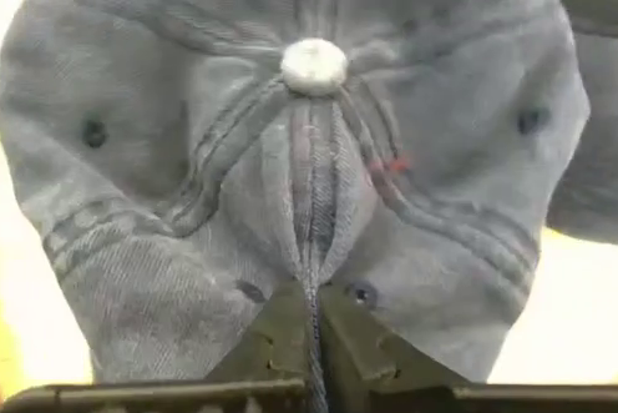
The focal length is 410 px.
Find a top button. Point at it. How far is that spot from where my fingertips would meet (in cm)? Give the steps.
Where the fingertips would meet: at (313, 299), depth ≈ 11.0 cm
Top button: at (317, 65), depth ≈ 12.3 cm
Ahead = object depth - fingertip depth = 12.3 - 11.0 = 1.3 cm
Right of the fingertips ≈ 0.2 cm
Down from the fingertips ≈ -6.9 cm
Distance = sqrt(ahead^2 + right^2 + down^2) = sqrt(1.3^2 + 0.2^2 + (-6.9)^2) = 7.0 cm
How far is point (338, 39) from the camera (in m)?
0.126
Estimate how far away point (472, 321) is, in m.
0.118
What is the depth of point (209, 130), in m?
0.122
